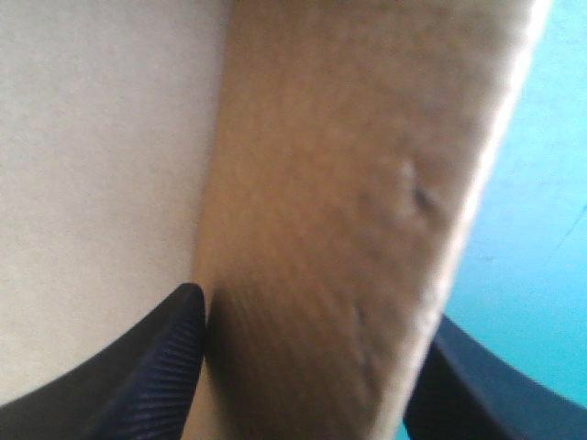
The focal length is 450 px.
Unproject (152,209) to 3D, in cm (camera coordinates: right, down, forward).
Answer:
(-4.7, 0.4, 15.3)

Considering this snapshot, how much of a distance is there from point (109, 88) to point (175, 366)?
0.288 ft

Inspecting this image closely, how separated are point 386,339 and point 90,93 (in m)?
0.12

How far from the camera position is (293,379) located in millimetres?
87

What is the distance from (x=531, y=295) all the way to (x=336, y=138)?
129mm

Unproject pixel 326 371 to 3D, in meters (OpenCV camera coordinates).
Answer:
(0.006, 0.031, 0.080)

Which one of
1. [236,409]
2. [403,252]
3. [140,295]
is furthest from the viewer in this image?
[140,295]

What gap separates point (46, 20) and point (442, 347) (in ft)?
0.45

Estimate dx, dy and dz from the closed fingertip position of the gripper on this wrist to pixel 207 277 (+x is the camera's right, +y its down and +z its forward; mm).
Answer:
(-27, -8, 14)

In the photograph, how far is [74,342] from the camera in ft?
0.55

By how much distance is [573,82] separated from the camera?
148 millimetres

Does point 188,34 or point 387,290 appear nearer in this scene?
point 387,290

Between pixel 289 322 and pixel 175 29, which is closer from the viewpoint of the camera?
pixel 289 322

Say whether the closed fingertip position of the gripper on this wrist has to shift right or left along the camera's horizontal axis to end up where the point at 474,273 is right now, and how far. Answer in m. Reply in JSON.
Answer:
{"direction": "right", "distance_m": 0.065}

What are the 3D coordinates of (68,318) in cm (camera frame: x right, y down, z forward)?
(-8.1, 4.3, 16.5)

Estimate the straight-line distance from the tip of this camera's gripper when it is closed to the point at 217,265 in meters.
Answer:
0.03

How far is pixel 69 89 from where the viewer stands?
14.0 centimetres

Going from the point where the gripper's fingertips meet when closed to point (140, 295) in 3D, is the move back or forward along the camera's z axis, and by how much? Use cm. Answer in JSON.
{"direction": "forward", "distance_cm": 4.1}

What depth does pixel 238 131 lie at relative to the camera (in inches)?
4.92

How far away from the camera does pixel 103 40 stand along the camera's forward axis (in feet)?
0.45

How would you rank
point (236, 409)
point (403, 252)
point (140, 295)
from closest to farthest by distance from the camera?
point (403, 252) → point (236, 409) → point (140, 295)

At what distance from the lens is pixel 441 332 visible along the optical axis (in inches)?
3.70

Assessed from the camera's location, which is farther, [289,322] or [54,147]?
[54,147]

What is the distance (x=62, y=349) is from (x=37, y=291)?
2.5cm

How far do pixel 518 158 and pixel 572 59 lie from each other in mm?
34

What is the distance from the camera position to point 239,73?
0.13 metres

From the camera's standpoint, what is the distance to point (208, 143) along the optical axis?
147mm
